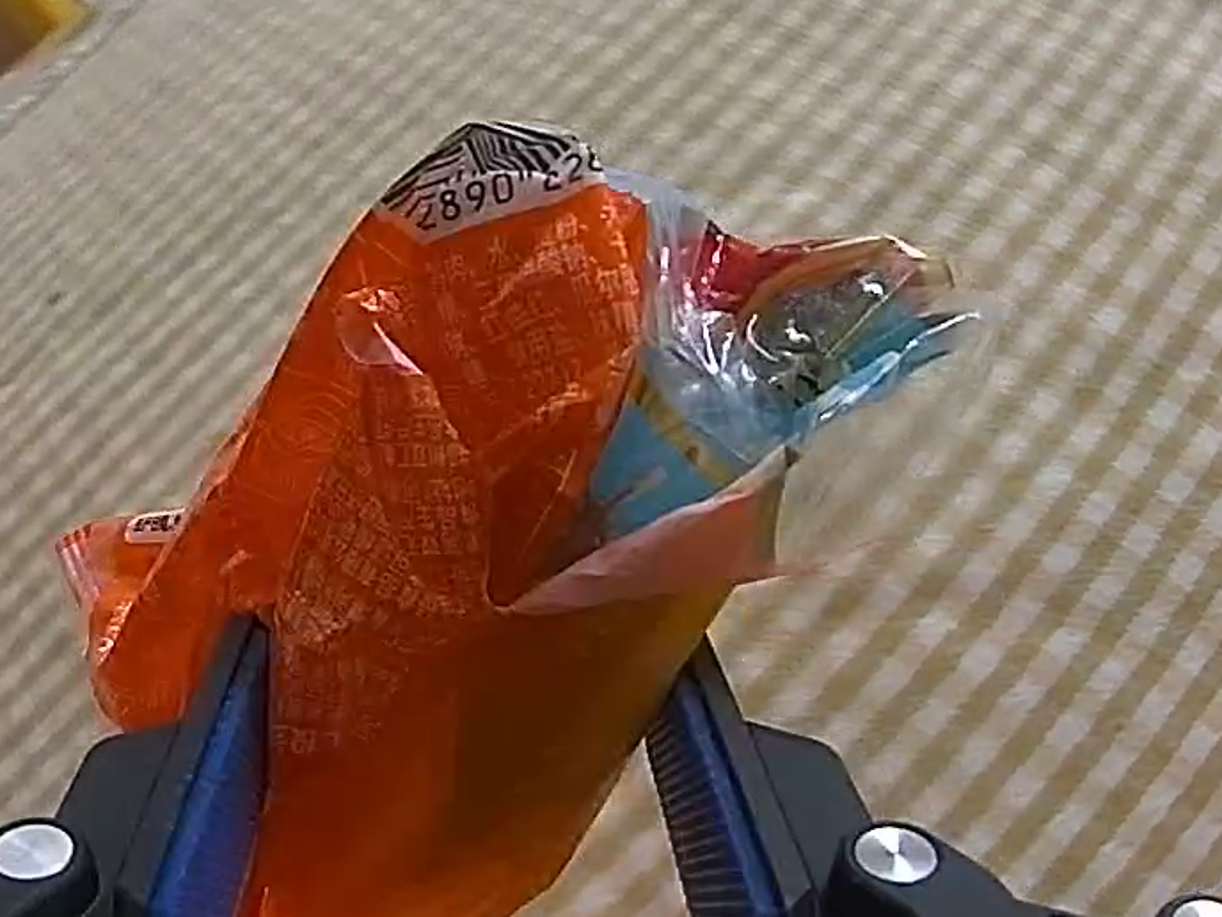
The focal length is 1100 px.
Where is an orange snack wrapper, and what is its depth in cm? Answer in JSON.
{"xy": [482, 606], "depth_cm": 10.3}
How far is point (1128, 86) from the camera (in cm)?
21.2
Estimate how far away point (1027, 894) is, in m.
0.142
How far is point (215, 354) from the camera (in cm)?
27.2
